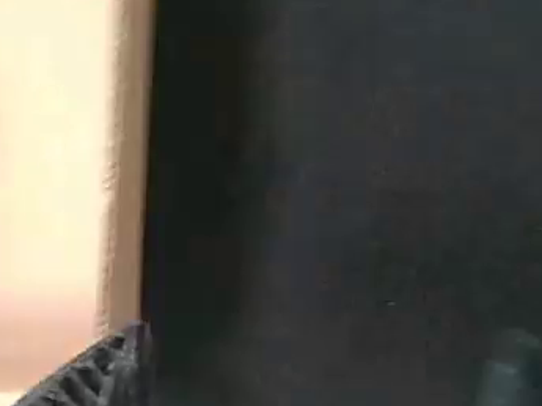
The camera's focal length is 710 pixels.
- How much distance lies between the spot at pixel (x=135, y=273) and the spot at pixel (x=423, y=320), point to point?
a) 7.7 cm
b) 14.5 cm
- a)
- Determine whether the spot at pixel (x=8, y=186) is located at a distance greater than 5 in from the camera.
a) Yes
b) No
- a)
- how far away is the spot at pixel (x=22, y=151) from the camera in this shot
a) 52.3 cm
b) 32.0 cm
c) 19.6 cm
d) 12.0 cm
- c)
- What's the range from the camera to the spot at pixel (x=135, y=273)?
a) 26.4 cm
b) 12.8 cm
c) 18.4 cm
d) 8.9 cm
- c)
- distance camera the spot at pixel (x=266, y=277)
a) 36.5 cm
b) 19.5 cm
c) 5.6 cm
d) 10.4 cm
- b)
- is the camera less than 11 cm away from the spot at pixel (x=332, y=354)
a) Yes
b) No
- b)
